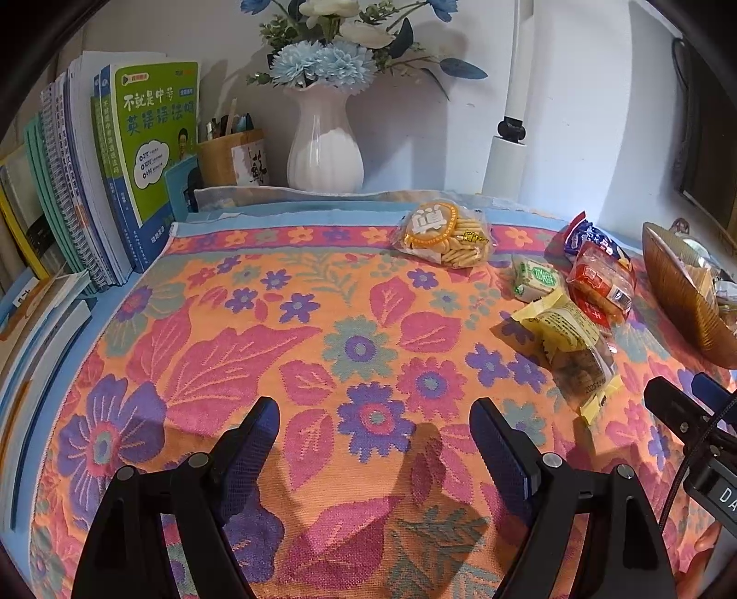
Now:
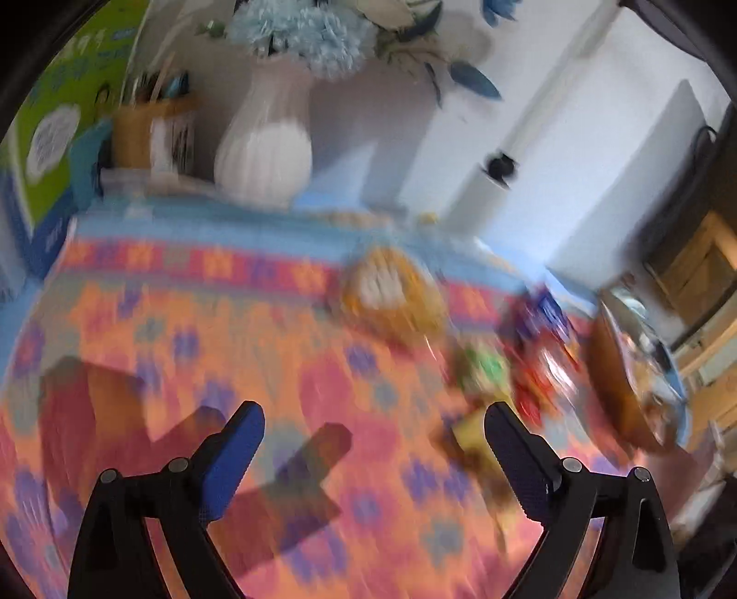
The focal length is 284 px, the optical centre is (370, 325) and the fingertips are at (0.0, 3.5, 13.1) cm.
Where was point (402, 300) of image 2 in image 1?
[446, 226]
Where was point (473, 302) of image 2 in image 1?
[517, 237]
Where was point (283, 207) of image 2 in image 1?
[348, 195]
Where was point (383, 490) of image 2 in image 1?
[450, 369]
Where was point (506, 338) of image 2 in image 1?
[555, 260]
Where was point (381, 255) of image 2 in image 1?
[426, 204]
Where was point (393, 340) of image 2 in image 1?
[450, 266]
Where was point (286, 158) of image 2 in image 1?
[341, 158]
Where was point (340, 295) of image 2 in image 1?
[400, 238]
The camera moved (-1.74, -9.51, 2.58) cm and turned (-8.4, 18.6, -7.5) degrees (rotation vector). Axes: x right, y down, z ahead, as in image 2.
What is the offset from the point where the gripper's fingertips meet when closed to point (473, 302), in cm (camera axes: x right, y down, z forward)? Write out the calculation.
In image 1: (517, 237)
Lens distortion: too large to triangulate
Depth: about 25.8 cm
Right of the camera: about 9.8 cm
Down from the camera: about -2.2 cm
From the fingertips = (right, down, depth) - fingertips = (9.8, -2.2, 25.8) - (0.0, 3.5, 13.1) = (9.8, -5.7, 12.7) cm
Is that point where the fingertips would close? no
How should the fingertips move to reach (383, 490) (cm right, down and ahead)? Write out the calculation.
In image 1: (450, 369)
Lens distortion: too large to triangulate
Depth: about 14.9 cm
Right of the camera: about 0.8 cm
Down from the camera: about 9.9 cm
From the fingertips = (right, down, depth) - fingertips = (0.8, 9.9, 14.9) - (0.0, 3.5, 13.1) = (0.8, 6.4, 1.8) cm
Is that point where the fingertips would close? no
